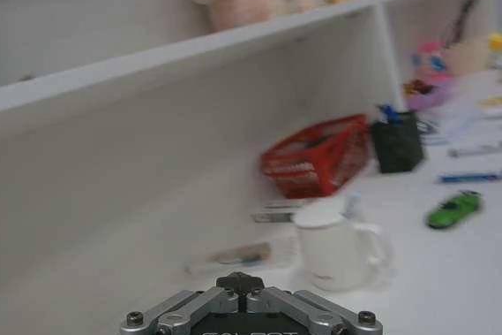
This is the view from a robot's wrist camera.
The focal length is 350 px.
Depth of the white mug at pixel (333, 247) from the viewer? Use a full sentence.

Along the camera's viewing axis, the white mug at pixel (333, 247) is 409 millimetres out.

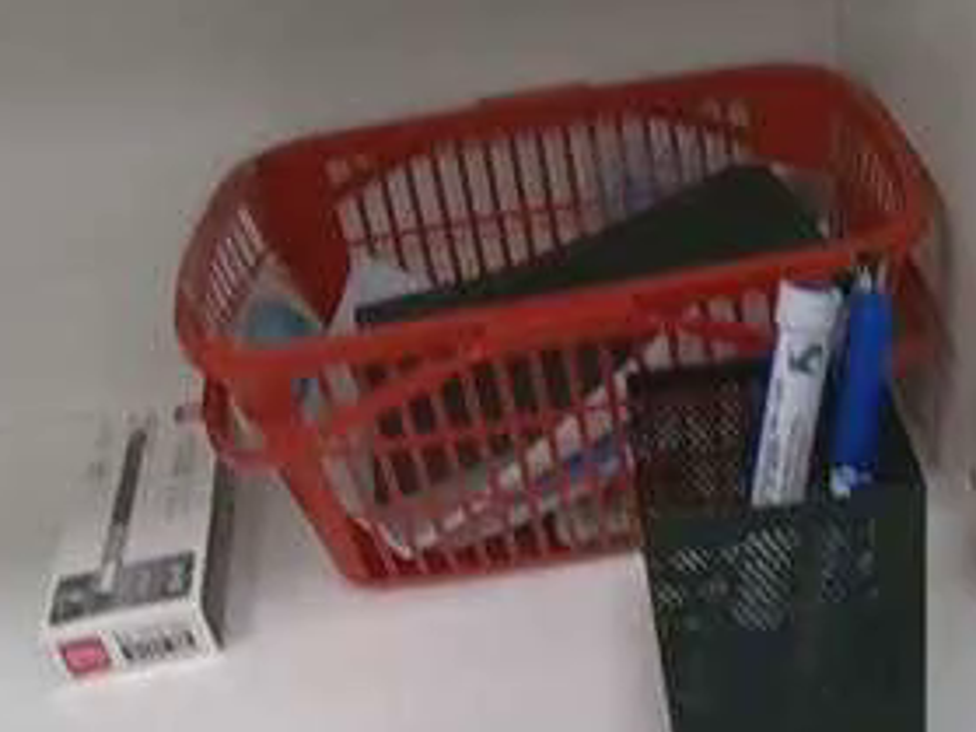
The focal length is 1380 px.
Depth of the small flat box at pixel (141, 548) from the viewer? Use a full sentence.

Along the camera's viewing axis, the small flat box at pixel (141, 548) is 492 millimetres out.

